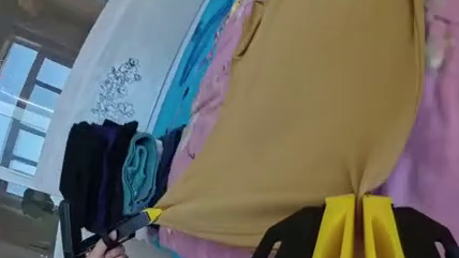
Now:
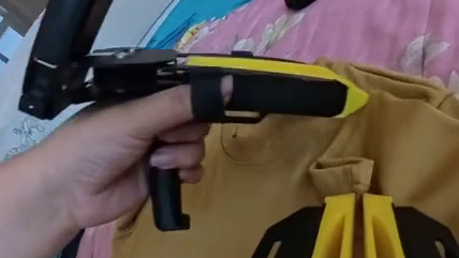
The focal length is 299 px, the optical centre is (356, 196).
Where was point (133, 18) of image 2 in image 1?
[179, 9]
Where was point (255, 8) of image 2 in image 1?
out of view
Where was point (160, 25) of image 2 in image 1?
[204, 10]
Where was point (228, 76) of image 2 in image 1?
moved
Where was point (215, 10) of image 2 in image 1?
out of view
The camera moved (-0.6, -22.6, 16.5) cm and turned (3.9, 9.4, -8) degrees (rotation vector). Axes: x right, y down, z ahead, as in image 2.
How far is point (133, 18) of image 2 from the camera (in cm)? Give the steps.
In image 1: (179, 9)
Lens distortion: too large to triangulate
Estimated depth ≈ 86.5 cm
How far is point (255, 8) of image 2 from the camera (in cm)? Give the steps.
In image 1: out of view, so can't triangulate
Estimated depth ≈ 45.9 cm
